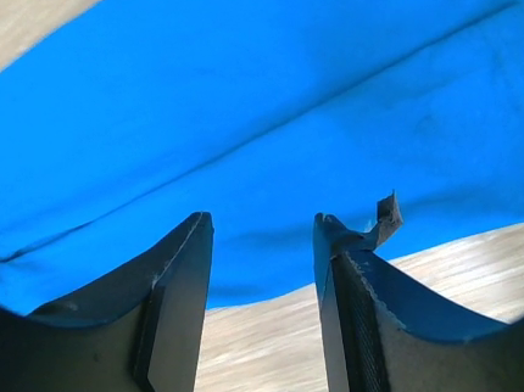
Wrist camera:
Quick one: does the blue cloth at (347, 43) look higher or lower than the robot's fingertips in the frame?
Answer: In the frame, the blue cloth at (347, 43) appears higher than the robot's fingertips.
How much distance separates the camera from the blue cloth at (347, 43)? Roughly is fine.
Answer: The blue cloth sits about 25 centimeters away.
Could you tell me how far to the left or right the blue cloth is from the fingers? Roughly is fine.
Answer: Best guess: 4 centimeters right.
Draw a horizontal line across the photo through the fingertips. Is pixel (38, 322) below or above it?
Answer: In the photo, pixel (38, 322) is below the fingertips.
